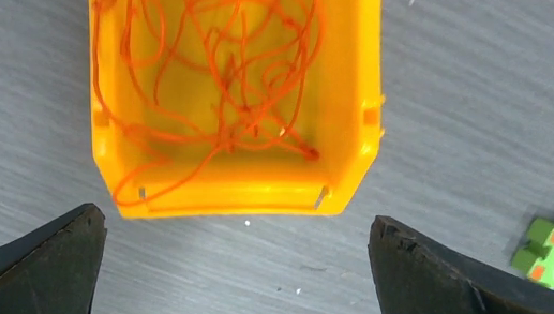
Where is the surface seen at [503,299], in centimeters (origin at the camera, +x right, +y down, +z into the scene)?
(3.9, 2.4, 8.1)

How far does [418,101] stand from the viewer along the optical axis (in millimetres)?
286

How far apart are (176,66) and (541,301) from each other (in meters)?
0.22

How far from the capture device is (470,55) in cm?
28.7

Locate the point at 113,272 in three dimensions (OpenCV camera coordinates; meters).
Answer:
(-0.100, 0.071, 0.274)

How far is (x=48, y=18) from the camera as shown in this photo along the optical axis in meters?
0.25

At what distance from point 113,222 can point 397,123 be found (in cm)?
18.1

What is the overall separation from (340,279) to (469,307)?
215 millimetres

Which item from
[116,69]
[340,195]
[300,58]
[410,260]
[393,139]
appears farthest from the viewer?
[393,139]

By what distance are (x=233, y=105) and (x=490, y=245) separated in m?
0.19

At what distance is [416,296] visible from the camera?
113 millimetres

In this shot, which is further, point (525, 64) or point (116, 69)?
point (525, 64)

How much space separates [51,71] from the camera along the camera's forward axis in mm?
252

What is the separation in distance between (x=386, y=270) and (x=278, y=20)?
17.1cm

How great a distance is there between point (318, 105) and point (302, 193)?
5.4 cm

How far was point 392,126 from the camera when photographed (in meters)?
0.29

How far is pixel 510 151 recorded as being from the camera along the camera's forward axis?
0.30 meters

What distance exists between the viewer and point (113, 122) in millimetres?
188

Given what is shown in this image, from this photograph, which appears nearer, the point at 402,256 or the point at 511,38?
the point at 402,256

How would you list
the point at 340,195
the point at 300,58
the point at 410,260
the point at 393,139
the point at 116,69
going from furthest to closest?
the point at 393,139 > the point at 300,58 > the point at 340,195 > the point at 116,69 > the point at 410,260

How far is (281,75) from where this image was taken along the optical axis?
0.27 m

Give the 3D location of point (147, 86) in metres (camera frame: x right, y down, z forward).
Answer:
(-0.073, -0.040, 0.257)

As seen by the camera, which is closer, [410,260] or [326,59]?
[410,260]
